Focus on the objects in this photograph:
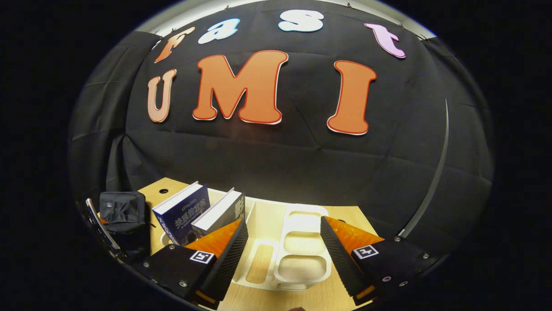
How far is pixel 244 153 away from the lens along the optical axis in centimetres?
53.9

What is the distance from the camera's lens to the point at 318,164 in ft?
1.690

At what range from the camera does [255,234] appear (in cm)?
36.6

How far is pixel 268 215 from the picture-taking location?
343 millimetres

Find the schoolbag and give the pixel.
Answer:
(123,209)

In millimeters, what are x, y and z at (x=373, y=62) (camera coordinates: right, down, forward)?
(360, -395, 338)

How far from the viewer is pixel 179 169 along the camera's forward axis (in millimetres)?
640

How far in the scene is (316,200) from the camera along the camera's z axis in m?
0.590

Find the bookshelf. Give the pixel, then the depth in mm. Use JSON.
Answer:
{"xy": [302, 243], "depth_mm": 217}

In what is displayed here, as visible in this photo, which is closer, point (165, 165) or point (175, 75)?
point (175, 75)

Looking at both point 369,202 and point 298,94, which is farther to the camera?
point 369,202

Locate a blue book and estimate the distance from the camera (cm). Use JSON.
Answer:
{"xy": [182, 213], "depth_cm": 22.7}

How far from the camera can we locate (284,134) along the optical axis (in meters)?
0.486

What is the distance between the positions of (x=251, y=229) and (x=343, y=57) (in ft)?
2.258

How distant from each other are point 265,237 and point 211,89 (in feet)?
1.943

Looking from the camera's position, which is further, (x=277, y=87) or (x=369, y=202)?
(x=369, y=202)

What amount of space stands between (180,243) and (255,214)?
0.213 meters

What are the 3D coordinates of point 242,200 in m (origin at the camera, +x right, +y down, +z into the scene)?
(-0.074, 0.113, 0.307)

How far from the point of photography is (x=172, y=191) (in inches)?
23.16

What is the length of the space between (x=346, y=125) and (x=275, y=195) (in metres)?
0.426
